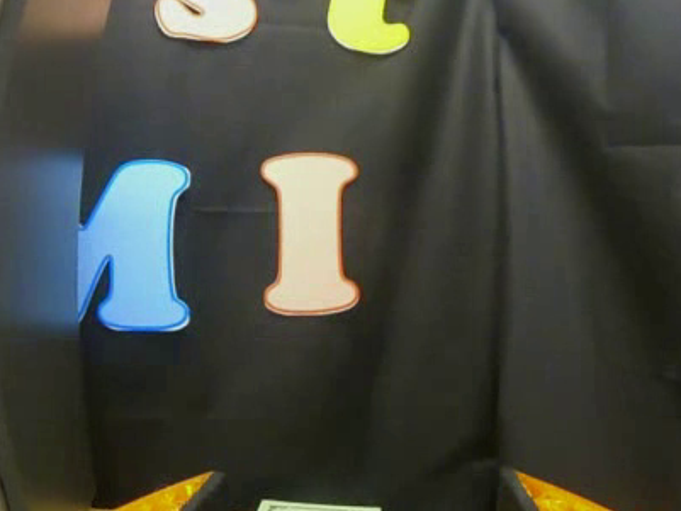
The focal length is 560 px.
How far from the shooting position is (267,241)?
0.827 metres

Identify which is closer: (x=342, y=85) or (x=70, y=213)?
(x=70, y=213)

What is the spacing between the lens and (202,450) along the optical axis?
31.76 inches

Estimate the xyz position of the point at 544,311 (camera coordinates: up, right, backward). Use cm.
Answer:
(-9.7, 30.7, -77.0)

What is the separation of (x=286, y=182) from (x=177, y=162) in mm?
174

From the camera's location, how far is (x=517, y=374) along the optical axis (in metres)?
0.787

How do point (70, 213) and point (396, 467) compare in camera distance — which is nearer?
point (70, 213)

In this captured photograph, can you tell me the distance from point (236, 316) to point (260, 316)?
3.7cm

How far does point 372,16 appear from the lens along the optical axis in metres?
0.868

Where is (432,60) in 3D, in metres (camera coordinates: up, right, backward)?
(0.384, 0.156, -0.870)

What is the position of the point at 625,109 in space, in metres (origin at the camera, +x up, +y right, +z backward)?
(0.238, 0.405, -0.669)

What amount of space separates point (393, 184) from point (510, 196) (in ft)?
0.623

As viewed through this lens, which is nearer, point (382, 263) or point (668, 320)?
point (668, 320)

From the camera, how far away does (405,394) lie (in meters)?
0.854

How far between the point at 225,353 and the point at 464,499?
1.653ft

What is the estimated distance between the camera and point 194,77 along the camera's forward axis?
2.627ft

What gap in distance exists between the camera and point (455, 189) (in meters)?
0.854

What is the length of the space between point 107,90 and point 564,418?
91.3 centimetres

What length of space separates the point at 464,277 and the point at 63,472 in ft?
2.145

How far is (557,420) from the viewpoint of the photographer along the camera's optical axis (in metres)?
0.745

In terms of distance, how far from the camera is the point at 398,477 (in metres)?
0.844
